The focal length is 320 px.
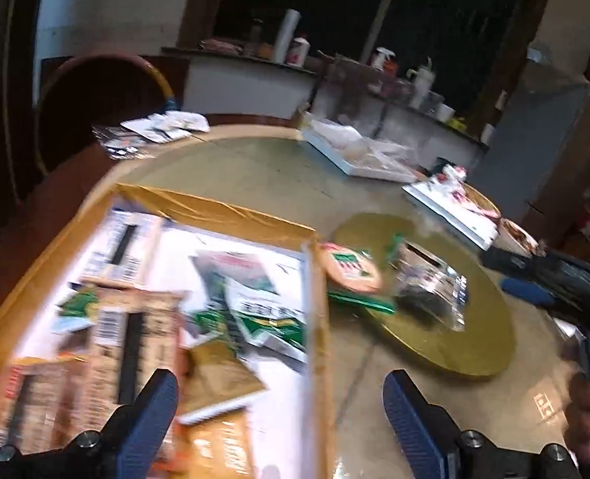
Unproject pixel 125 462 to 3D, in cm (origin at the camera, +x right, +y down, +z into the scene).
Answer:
(-4.4, 5.7, 6.1)

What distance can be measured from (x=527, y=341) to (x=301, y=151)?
618 millimetres

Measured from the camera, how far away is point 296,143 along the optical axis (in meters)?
0.769

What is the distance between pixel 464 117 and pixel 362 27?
32.96 inches

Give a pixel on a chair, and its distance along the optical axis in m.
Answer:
(101, 101), 1.271 m

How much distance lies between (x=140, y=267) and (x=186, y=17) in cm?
145.8

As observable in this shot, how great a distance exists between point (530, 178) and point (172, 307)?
1868mm

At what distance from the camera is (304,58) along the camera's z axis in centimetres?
143.3

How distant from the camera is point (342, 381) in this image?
0.287 metres

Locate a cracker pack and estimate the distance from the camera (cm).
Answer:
(127,341), 16.6 cm

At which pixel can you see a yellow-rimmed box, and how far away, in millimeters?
(320,352), 222 millimeters

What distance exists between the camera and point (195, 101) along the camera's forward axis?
1445mm

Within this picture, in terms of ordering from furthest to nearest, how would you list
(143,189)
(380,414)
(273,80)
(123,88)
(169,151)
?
(273,80), (123,88), (169,151), (143,189), (380,414)

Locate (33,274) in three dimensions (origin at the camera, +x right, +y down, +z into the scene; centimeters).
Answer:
(-19.7, 1.9, 18.6)

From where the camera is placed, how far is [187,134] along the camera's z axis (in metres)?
0.653

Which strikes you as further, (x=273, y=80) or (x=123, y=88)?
(x=273, y=80)

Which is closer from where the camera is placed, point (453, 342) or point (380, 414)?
point (380, 414)

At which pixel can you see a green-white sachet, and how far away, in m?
(269, 320), 0.246 m

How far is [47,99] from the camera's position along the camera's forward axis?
1.154 m

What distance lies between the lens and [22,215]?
1.077ft

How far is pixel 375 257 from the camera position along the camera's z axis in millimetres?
440
